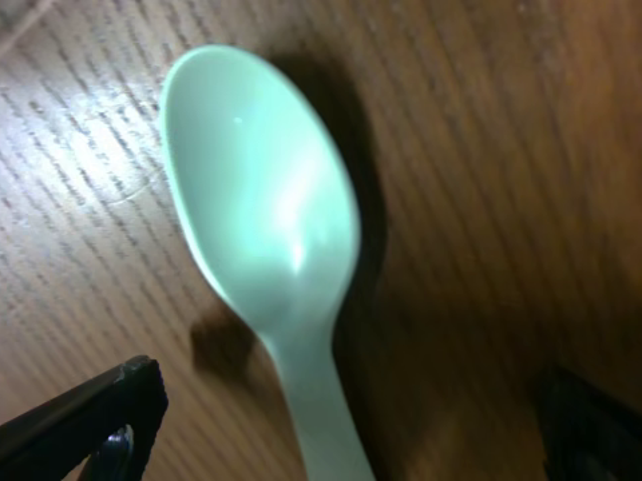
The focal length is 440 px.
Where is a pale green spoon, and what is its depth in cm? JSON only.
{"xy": [261, 186], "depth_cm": 7.7}
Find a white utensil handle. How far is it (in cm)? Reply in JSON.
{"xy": [332, 449], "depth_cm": 11.0}
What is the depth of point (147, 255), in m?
0.10
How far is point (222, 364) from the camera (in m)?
0.10
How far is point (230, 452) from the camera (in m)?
0.12
